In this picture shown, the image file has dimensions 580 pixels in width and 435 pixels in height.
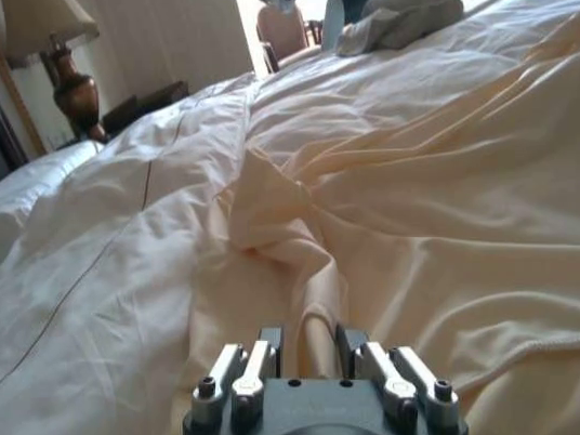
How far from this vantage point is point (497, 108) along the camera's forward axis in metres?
0.446

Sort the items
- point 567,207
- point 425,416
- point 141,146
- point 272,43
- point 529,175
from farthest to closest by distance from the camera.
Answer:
point 272,43 → point 141,146 → point 529,175 → point 567,207 → point 425,416

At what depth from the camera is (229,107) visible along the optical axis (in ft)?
3.403

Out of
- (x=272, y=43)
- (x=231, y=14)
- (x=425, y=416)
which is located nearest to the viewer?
(x=425, y=416)

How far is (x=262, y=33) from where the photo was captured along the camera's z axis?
3603 mm

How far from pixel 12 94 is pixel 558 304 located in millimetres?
2177

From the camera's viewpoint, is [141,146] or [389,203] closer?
[389,203]

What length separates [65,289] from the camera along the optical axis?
1.393ft

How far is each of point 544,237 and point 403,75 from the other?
1.829ft

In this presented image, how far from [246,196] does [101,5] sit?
3347 mm

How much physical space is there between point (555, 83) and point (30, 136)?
209.3cm

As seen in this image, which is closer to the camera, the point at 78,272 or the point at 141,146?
the point at 78,272

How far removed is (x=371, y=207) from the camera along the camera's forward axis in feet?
1.338

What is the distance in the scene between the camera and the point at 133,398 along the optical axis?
273mm

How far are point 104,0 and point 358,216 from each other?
341.5 centimetres

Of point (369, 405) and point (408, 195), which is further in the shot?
point (408, 195)

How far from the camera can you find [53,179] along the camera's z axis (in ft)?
3.626

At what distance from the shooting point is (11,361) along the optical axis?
1.126ft

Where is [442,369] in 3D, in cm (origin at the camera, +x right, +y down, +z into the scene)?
(10.4, 7.8, 23.8)

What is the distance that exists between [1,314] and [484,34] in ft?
3.230

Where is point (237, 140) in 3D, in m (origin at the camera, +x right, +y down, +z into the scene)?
(-0.120, -0.133, 0.813)

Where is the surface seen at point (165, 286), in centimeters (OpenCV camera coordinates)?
(-13.6, 5.6, 38.6)

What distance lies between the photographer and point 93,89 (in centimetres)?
189.5
